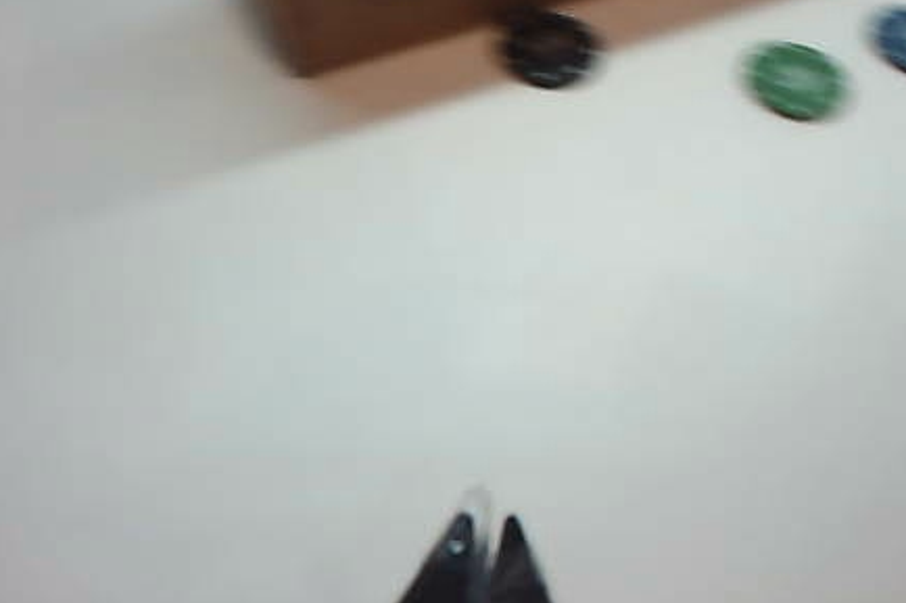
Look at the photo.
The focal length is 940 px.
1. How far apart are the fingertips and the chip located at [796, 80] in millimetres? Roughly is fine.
280
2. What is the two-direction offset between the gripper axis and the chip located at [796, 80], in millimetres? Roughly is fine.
88 to the right, then 59 down
